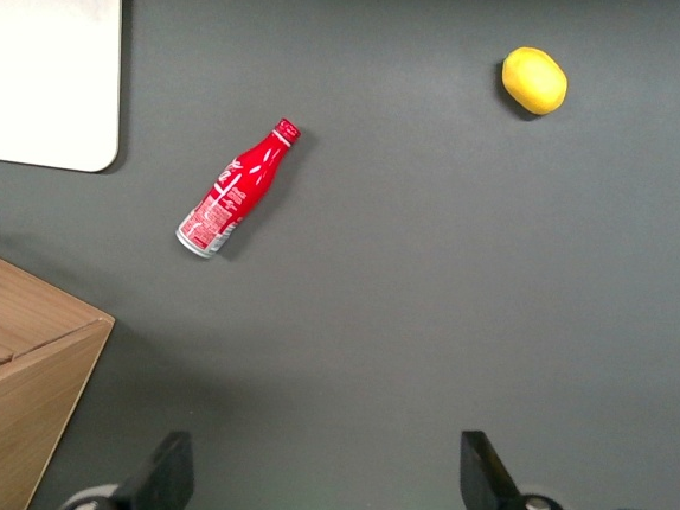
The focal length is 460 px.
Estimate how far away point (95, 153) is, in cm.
55.3
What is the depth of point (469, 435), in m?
0.136
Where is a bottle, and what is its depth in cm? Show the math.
Pixel: (241, 186)
Edge pixels: (189, 250), (291, 123)
Size in the image = √((291 − 189)² + (250 − 123)²) = 163 px
Physical size ≈ 18.7 cm
Depth = focal length × physical size ÷ size in the image = 460 × 18.7 ÷ 163 = 52.8 cm
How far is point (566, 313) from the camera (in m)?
0.594
